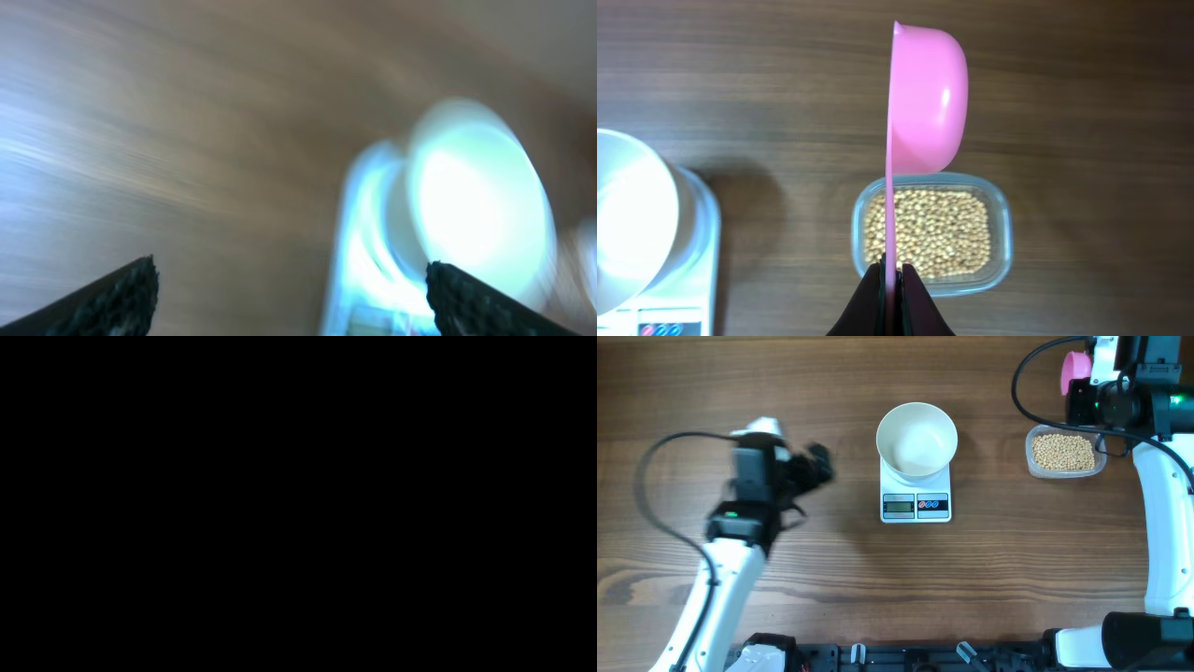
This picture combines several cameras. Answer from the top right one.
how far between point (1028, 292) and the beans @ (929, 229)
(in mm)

Straight line: 160mm.

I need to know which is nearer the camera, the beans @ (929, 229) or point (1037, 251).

The beans @ (929, 229) sits closer.

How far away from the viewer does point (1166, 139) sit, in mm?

Roughly 419mm.

